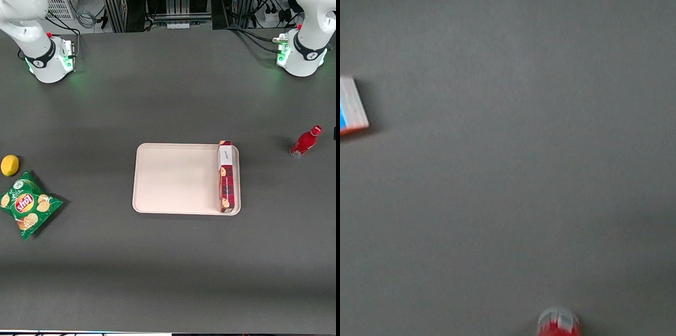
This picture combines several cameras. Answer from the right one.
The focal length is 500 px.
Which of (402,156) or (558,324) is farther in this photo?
(402,156)

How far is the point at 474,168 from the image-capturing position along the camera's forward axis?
573 millimetres

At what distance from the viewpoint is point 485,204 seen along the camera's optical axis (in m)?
0.576

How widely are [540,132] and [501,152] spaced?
0.050m

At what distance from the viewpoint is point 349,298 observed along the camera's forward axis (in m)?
0.611

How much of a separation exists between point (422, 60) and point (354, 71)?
0.079 m

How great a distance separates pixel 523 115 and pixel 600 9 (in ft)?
0.448

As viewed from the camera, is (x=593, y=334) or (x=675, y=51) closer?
(x=675, y=51)

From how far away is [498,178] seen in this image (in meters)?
0.571

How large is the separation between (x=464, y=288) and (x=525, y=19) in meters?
0.315

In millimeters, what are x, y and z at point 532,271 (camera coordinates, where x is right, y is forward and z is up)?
(30, 578, -124)

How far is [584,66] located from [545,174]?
0.125m

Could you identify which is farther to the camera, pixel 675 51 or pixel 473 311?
pixel 473 311

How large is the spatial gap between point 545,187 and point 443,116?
0.140m

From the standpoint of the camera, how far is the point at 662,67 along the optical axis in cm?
53.6

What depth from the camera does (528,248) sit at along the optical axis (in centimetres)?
57.6

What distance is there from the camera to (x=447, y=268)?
0.591m

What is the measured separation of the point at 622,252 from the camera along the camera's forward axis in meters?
0.563

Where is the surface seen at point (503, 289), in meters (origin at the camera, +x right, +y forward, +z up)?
(-0.005, 0.585, -0.147)

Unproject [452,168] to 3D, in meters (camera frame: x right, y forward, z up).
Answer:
(-0.063, 0.577, -0.002)

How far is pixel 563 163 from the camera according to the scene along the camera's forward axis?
560 mm
